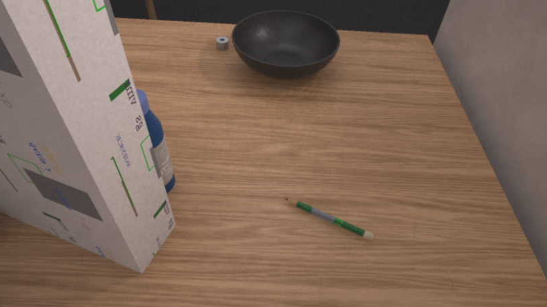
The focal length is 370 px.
Ranking pixel (x=151, y=2) and the bowl at (x=285, y=43) by depth, the farther comes out as pixel (x=151, y=2).
The straight-line distance between the bowl at (x=285, y=43) and the gear at (x=222, y=43) is 108 millimeters.
Measured point to point, the pencil at (x=332, y=219) and pixel (x=151, y=2) are 1852 millimeters apart.
A string stretched from pixel (x=18, y=81) to pixel (x=76, y=200) would measure 118 millimeters.
